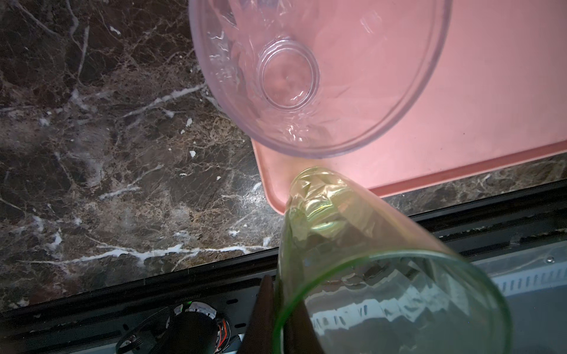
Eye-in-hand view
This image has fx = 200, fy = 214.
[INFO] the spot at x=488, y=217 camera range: 25.5cm
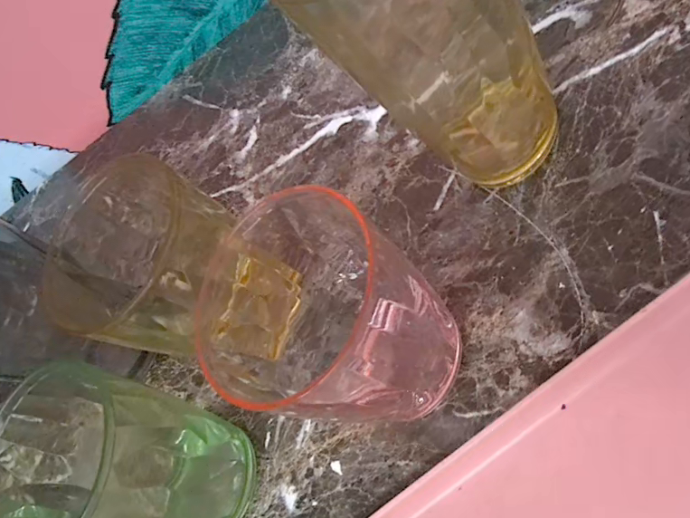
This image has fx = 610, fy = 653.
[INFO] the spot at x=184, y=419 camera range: 31.6cm
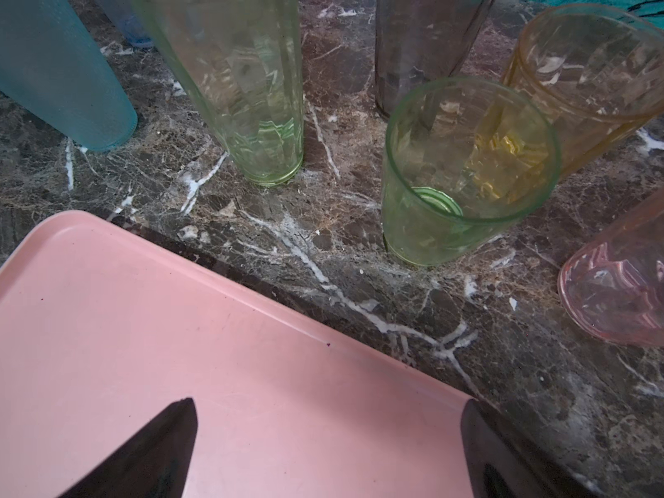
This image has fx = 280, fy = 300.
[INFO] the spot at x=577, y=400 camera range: 18.1cm
